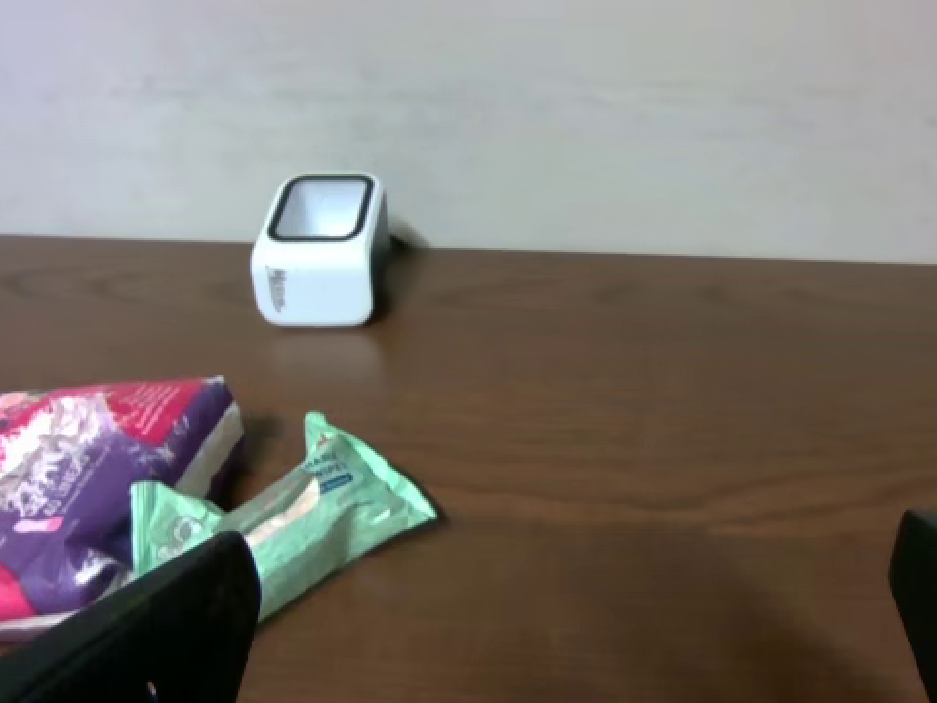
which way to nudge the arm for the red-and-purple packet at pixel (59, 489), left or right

Left.

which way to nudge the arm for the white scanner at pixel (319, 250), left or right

Left.

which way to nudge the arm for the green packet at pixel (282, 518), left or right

Left.

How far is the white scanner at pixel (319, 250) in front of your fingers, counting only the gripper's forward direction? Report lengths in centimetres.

36.6 centimetres.

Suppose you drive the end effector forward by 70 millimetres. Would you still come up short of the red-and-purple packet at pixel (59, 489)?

Yes.

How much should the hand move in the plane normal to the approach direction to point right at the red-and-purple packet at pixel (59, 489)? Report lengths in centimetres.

Left 20.5 centimetres and down 8.8 centimetres.

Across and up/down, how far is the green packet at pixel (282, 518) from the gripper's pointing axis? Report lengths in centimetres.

Left 11.6 centimetres and down 10.3 centimetres.

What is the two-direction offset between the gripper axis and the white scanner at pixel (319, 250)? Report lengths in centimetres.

Left 17.3 centimetres and down 5.2 centimetres.

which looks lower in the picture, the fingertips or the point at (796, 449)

The fingertips.

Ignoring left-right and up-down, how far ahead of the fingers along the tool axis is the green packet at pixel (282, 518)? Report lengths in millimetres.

138 millimetres.

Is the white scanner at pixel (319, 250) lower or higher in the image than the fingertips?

Higher.

